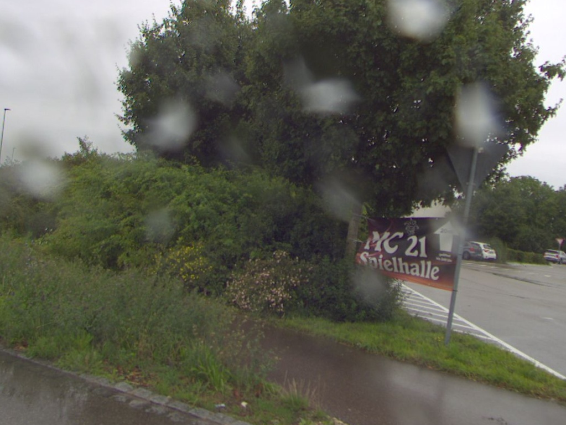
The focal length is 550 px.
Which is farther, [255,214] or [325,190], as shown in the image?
[255,214]

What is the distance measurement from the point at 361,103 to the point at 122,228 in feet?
16.9

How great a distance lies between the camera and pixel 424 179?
8.18m

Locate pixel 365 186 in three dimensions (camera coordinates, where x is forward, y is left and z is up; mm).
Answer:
(8380, -1255, 382)

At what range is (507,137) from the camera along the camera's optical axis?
7.57 metres

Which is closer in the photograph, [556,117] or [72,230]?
[556,117]

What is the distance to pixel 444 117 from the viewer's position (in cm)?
694

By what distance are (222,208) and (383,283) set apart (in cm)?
354

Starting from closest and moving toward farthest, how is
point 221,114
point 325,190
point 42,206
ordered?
point 325,190 < point 221,114 < point 42,206

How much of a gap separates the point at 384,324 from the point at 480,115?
3210 mm

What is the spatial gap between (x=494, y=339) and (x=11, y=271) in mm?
7007

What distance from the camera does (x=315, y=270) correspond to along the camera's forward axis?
9.20 meters

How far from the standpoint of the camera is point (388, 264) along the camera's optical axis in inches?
330

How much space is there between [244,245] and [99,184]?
3641mm

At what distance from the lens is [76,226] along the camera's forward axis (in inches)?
449

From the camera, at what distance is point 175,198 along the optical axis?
33.9 ft

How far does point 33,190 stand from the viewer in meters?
14.1

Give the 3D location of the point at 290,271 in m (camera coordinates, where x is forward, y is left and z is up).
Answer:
(8.82, -0.12, -0.92)

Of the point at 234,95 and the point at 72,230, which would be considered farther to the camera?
the point at 234,95

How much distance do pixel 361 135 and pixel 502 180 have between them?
2124 mm

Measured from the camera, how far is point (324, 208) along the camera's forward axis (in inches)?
435

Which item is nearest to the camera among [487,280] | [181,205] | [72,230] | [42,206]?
[181,205]

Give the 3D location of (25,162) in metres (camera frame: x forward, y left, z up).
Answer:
(15.71, 7.58, 1.42)
